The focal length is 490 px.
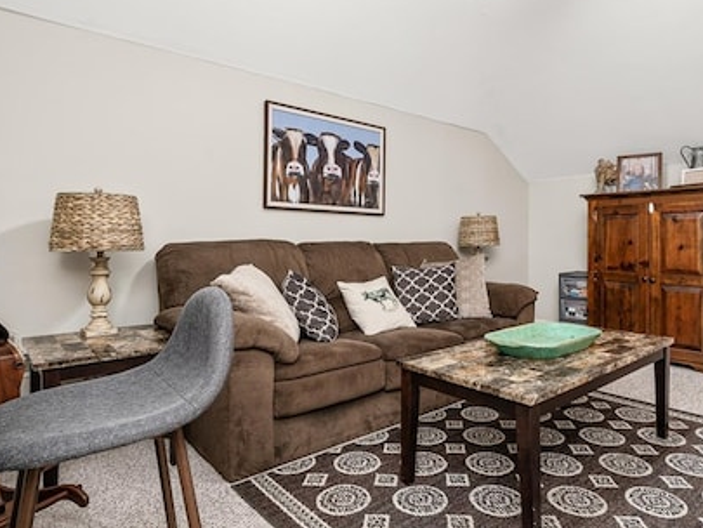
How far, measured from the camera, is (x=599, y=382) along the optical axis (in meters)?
1.97

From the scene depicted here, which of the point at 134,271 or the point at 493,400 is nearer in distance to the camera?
the point at 493,400

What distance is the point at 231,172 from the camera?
3.43 meters

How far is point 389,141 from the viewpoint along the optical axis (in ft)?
13.8

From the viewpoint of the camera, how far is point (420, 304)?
11.6 feet

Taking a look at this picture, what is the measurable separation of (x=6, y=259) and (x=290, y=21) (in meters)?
2.12

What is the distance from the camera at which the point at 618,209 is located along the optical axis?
3.89m

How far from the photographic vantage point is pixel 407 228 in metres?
4.42

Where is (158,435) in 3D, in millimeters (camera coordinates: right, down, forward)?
(-410, 370, 1170)

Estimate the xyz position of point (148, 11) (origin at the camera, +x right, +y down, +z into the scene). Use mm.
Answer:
(-1144, -1462, 2918)

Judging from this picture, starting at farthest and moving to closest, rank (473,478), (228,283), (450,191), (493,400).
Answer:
(450,191) → (228,283) → (473,478) → (493,400)

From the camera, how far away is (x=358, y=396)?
2.62m

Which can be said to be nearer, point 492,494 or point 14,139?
point 492,494

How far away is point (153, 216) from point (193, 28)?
46.3 inches

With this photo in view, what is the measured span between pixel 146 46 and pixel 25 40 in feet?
1.92

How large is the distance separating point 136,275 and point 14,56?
1297 mm

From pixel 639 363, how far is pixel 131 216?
2.60 meters

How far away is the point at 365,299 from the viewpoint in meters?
3.24

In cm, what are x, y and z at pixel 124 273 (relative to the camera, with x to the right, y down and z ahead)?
(-131, 4, 312)

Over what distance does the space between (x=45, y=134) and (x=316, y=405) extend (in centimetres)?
205

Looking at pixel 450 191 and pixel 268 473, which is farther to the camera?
pixel 450 191

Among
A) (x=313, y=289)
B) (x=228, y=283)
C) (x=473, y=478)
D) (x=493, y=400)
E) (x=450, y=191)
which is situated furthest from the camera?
(x=450, y=191)

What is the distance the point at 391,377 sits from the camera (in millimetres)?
2755
